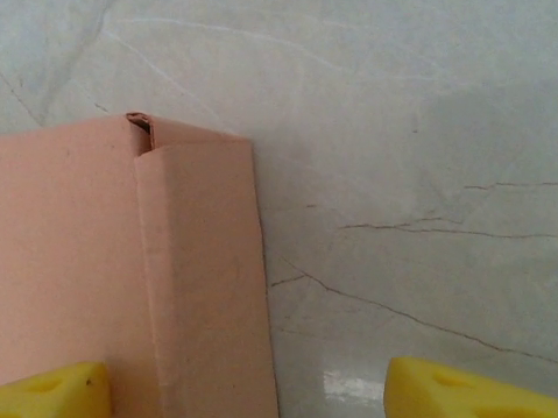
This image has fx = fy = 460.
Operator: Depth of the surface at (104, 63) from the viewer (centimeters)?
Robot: Around 12.8 cm.
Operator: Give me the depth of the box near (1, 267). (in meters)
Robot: 0.098 m or so.
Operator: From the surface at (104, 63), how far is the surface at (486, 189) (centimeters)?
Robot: Around 10.5 cm.
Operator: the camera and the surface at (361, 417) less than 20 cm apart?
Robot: Yep
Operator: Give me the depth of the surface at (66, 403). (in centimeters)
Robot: Close to 7.1 cm.
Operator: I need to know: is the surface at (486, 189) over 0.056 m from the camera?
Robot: Yep
